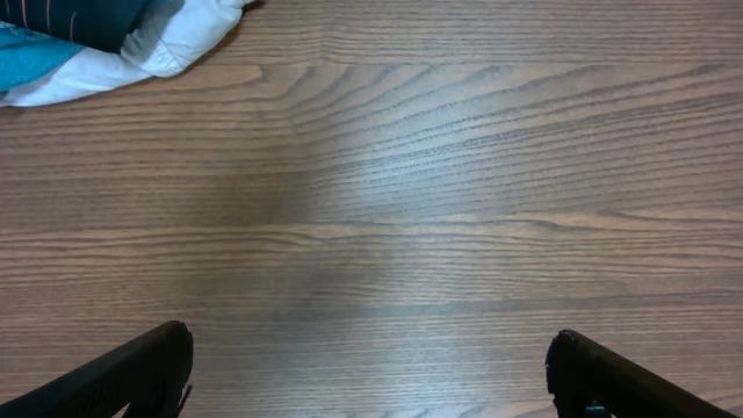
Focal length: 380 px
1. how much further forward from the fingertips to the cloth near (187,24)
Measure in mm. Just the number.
202
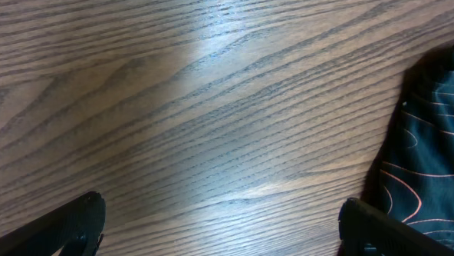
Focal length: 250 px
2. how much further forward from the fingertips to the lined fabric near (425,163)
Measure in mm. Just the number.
103
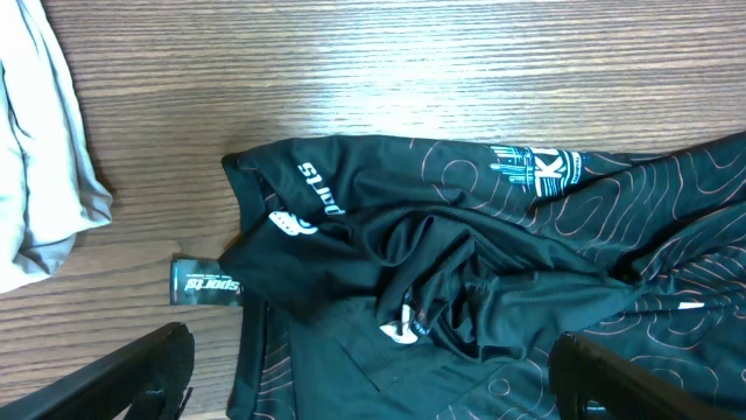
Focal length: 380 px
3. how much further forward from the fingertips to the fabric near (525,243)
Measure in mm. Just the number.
136
